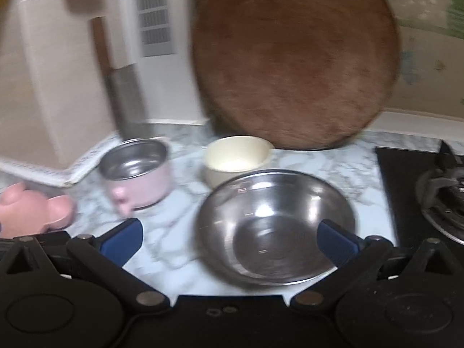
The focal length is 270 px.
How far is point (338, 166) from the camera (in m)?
0.471
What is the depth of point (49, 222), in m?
0.366
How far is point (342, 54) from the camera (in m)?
0.407
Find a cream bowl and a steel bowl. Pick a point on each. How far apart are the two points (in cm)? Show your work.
Cream bowl: pixel (235, 159), depth ≈ 48.4 cm
Steel bowl: pixel (275, 226), depth ≈ 35.7 cm
Offset across the image ≈ 10.5 cm
Depth offset = 48.4 − 35.7 = 12.7 cm
Distance = √(offset across the image² + depth offset²) = √(10.5² + 12.7²) = 16.5 cm
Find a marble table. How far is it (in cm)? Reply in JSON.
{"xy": [172, 237], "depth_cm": 35.6}
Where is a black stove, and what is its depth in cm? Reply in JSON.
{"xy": [454, 197], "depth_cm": 30.1}
